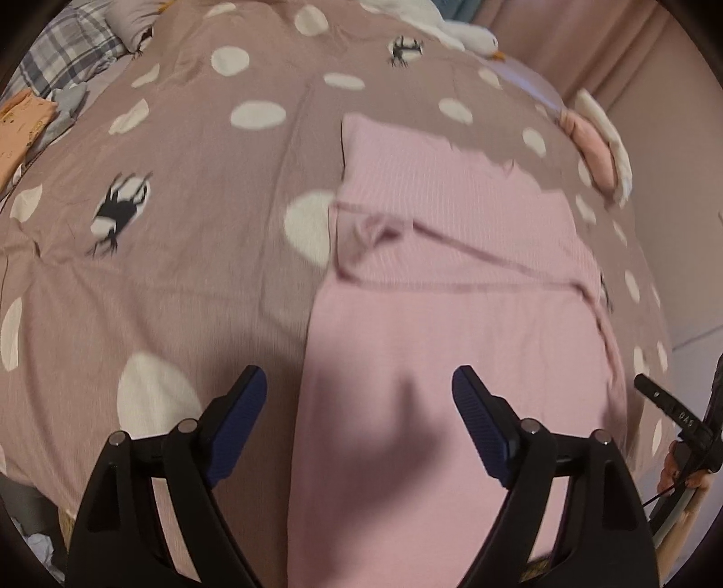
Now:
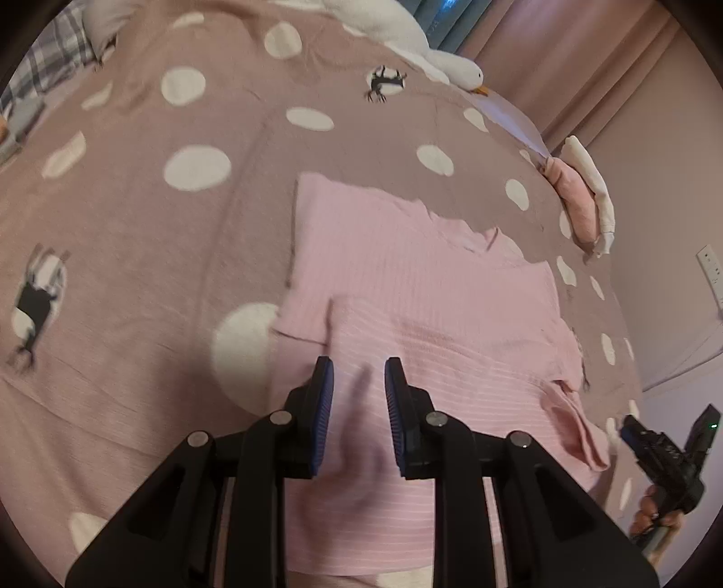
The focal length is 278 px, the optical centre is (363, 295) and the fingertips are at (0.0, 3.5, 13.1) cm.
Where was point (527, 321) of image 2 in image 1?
[545, 234]
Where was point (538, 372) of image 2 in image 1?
[557, 276]
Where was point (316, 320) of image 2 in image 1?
[365, 197]
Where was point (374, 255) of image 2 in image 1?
[408, 168]
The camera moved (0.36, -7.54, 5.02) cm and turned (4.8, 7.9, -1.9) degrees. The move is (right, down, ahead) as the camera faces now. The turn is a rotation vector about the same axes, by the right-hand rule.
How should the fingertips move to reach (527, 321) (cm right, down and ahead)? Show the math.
In image 1: (545, 234)
Lens distortion: too large to triangulate
Depth ≈ 28.0 cm
Right of the camera ≈ 19.0 cm
Down from the camera ≈ 3.0 cm
From the fingertips = (right, down, depth) - fingertips = (19.0, 3.0, 28.0) - (0.0, 3.5, 13.1) = (19.0, -0.5, 14.9) cm
Between the fingers? no
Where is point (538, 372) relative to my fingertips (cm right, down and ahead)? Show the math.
In image 1: (557, 276)
Lens distortion: too large to triangulate
Depth ≈ 23.4 cm
Right of the camera ≈ 17.8 cm
Down from the camera ≈ 7.8 cm
From the fingertips = (right, down, depth) - fingertips = (17.8, 7.8, 23.4) - (0.0, 3.5, 13.1) = (17.8, 4.3, 10.3) cm
Between the fingers? no
